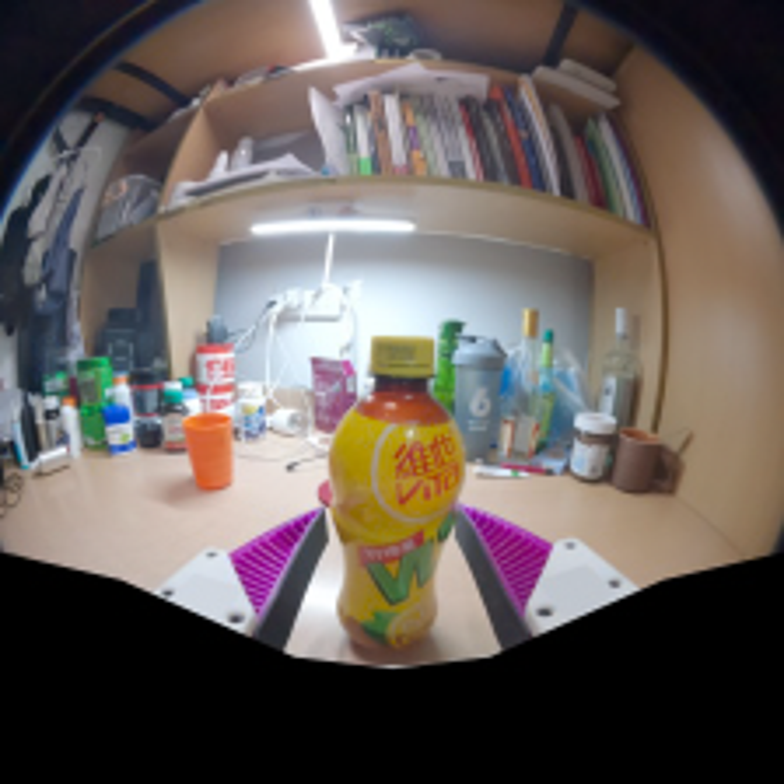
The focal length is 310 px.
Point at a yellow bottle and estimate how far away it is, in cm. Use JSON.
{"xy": [393, 519], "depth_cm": 12.1}
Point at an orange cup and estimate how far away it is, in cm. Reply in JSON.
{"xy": [211, 449], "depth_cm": 34.2}
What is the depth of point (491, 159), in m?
0.412
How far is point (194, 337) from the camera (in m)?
0.636
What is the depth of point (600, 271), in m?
0.598
